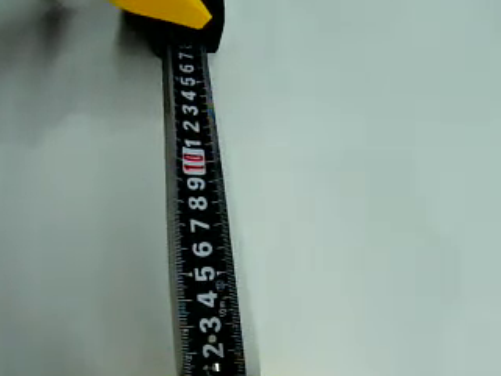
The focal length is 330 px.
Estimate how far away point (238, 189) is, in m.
0.16
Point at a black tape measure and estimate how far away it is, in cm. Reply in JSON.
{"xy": [213, 368], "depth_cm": 10.7}
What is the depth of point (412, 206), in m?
0.16
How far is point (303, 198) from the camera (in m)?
0.16
